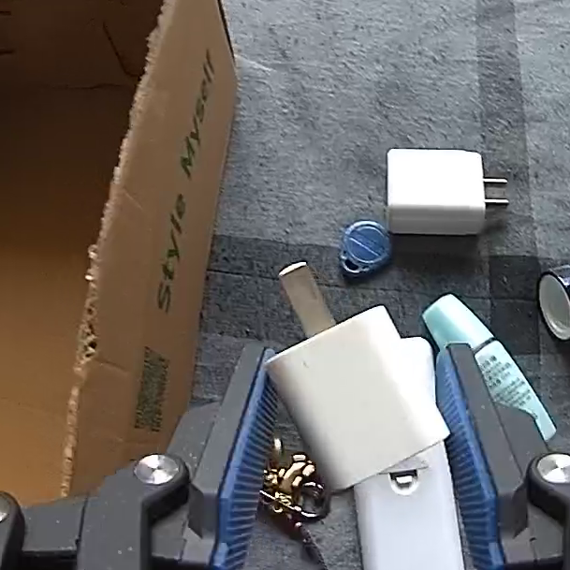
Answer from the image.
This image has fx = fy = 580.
To spot the cardboard box at 18,349 near the beginning of an edge-to-edge sweep of the photo, should the sweep begin at the left or right edge?
Left

Would the blue key fob need a longer hook than the white charger cube at 345,391 to pull it in to the camera?
Yes

After rotating the image 180 degrees, would the blue key fob be shown higher than the white charger cube at 345,391?
No

